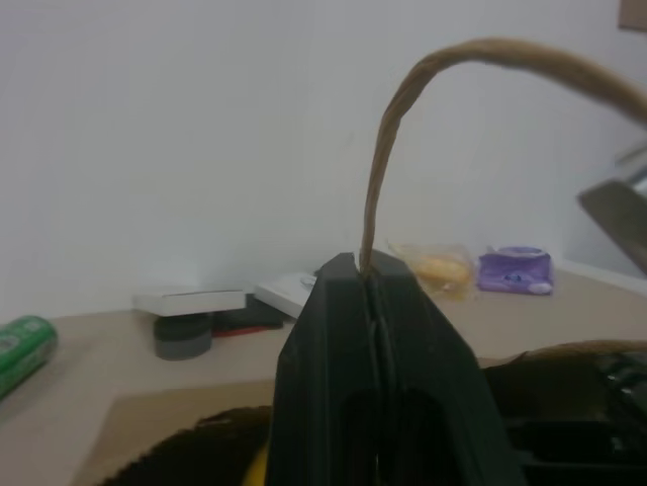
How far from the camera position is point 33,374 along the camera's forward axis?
412mm

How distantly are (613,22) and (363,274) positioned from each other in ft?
3.399

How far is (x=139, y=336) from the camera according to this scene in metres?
0.501

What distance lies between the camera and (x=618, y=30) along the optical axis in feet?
2.650

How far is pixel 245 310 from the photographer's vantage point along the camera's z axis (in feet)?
1.753

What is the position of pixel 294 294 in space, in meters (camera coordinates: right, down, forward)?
(-0.039, 0.068, 0.546)

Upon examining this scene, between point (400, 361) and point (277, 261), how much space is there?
58.9 centimetres

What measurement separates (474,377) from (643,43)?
1.103 metres

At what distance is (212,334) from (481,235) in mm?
533

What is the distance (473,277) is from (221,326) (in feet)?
1.315

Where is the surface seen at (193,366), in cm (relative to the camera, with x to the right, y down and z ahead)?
(-14.1, 13.3, 43.2)

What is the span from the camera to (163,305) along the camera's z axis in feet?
1.477

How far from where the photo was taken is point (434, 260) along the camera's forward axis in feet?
2.055

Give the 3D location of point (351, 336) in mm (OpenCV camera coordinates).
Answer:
(5, 15, 64)

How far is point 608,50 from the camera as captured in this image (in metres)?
0.806

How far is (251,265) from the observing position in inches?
24.80

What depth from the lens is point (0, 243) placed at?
1.679 ft
